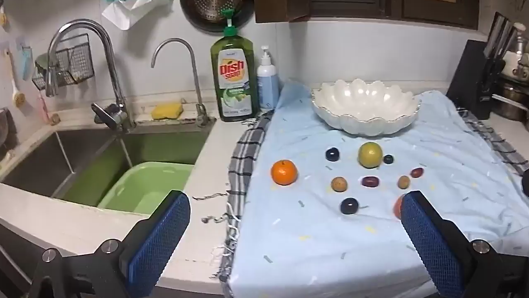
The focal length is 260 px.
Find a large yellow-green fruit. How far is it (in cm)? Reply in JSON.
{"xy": [371, 155], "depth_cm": 45.5}
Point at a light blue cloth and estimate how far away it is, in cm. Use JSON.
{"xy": [308, 263], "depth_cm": 28.6}
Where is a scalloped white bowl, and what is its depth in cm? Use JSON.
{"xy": [359, 108], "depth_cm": 70.8}
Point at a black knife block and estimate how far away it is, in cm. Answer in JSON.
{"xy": [469, 91], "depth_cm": 63.6}
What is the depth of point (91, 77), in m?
0.70
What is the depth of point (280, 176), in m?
0.43
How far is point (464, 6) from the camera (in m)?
0.73
